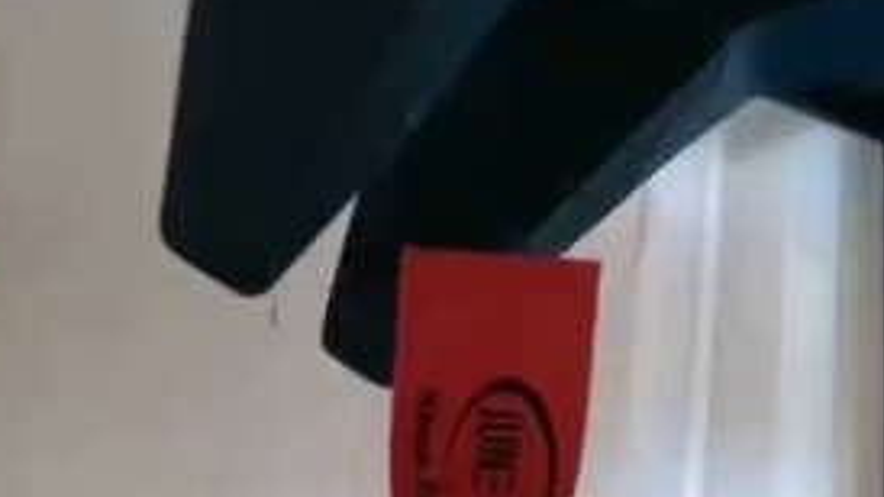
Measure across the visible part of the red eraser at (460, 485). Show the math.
True size ≈ 1.9 cm
Opposite edges: (391, 480), (571, 494)
Size in pixels = √((571 - 391)² + (494 - 480)²) = 181 px
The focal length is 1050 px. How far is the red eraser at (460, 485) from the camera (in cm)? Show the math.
Distance from the camera = focal length · true size / size in pixels = 1050 · 1.9 / 181 = 11.0 cm
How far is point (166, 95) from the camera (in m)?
0.19
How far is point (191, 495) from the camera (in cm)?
18.2
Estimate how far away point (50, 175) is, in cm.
17.0
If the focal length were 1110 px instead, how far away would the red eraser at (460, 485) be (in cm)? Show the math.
Distance from the camera = focal length · true size / size in pixels = 1110 · 1.9 / 181 = 11.7 cm
